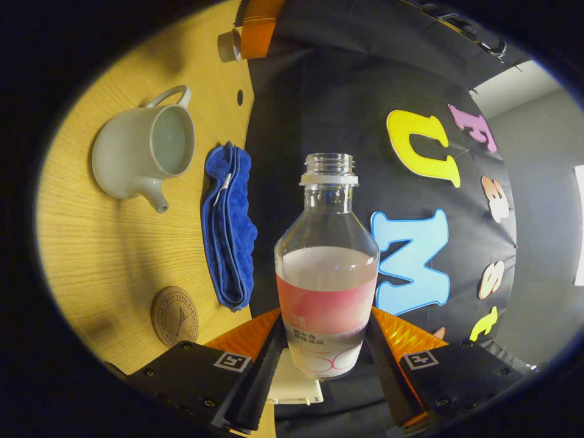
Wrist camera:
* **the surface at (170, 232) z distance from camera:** 0.203 metres
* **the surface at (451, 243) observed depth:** 0.507 metres
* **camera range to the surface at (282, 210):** 0.516 metres
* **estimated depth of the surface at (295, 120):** 0.532 metres
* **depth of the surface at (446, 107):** 0.480 metres
